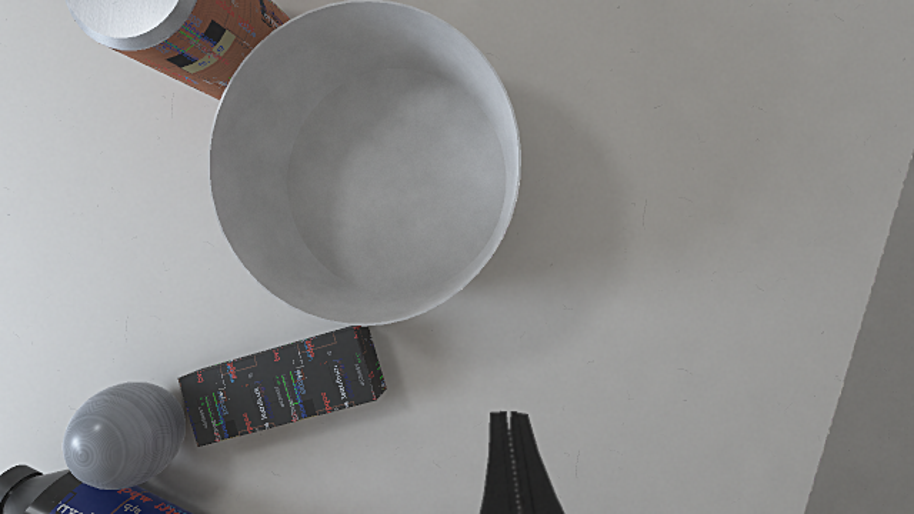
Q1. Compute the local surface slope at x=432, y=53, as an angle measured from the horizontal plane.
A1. Approximately 81°.

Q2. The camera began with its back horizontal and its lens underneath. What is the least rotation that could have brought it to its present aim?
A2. Approximately 8°.

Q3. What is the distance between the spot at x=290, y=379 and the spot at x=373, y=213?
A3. Approximately 12 centimetres.

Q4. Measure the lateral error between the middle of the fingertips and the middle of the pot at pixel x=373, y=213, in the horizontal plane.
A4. Approximately 11 centimetres.

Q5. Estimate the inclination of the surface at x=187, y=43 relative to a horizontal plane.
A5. Approximately 90°.

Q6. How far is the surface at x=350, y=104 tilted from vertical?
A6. Approximately 90°.

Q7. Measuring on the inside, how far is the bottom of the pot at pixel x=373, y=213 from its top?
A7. Approximately 7 centimetres.

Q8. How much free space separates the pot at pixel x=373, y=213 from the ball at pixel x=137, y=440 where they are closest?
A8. Approximately 12 centimetres.

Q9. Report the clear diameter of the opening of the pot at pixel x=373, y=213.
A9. Approximately 17 centimetres.

